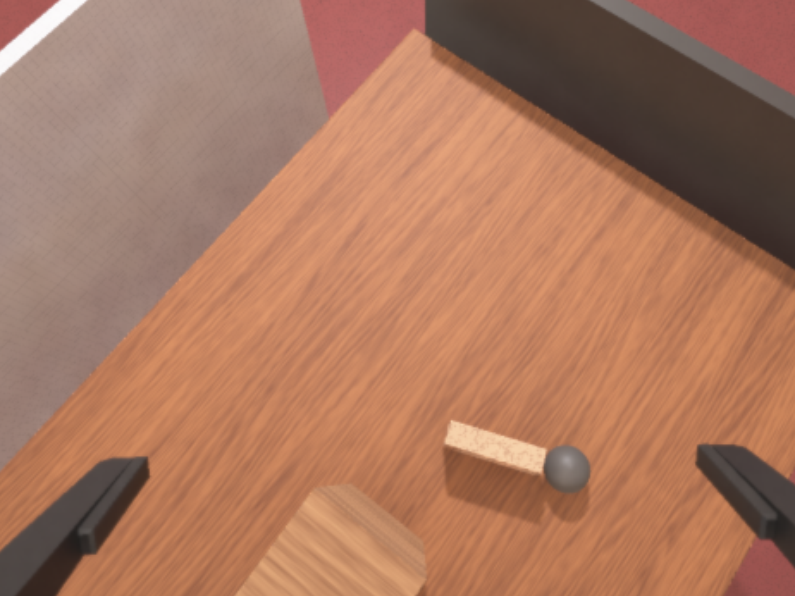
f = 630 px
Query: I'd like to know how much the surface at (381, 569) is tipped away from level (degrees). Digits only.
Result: 0
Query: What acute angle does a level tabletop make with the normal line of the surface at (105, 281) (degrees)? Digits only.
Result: 0
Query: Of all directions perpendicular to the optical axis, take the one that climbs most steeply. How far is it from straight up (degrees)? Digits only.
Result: 74
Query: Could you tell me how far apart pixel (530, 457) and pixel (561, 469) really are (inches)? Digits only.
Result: 1.2
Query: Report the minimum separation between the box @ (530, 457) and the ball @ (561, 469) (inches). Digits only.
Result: 0.2
